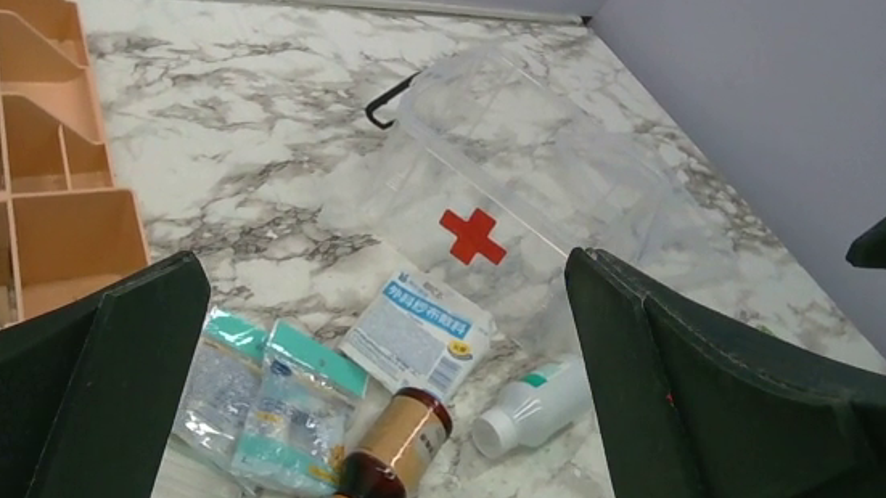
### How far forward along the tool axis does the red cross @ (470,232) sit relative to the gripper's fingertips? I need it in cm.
approx. 20 cm

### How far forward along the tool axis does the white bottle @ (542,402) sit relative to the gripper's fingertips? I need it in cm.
approx. 8 cm

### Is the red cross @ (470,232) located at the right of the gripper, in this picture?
yep

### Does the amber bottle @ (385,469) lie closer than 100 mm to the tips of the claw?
nope

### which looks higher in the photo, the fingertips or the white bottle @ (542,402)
the fingertips

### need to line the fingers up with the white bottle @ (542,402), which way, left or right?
right

